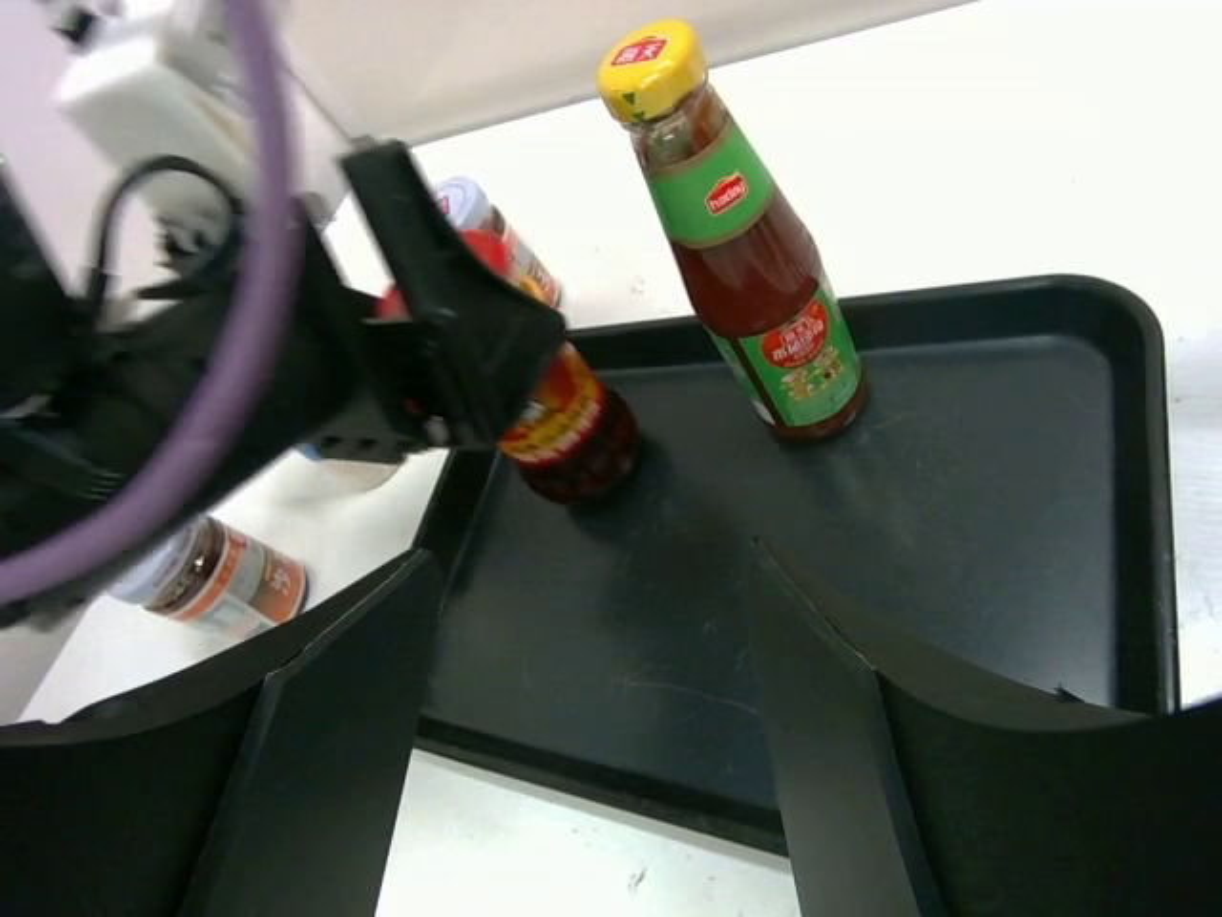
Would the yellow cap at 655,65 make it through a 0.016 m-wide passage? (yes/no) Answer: No.
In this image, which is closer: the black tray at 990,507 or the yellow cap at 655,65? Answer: The yellow cap.
